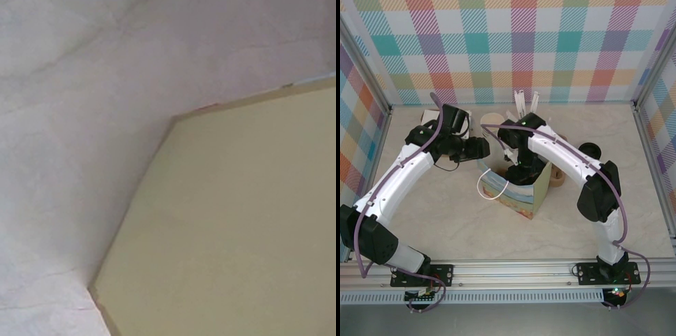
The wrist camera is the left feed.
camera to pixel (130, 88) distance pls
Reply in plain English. In this image, the depth of pixel (130, 88) is roughly 311mm.
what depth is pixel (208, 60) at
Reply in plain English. The picture puts pixel (208, 60) at a depth of 323mm.
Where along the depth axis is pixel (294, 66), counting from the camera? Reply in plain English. The range from the camera to pixel (294, 66) is 338mm.
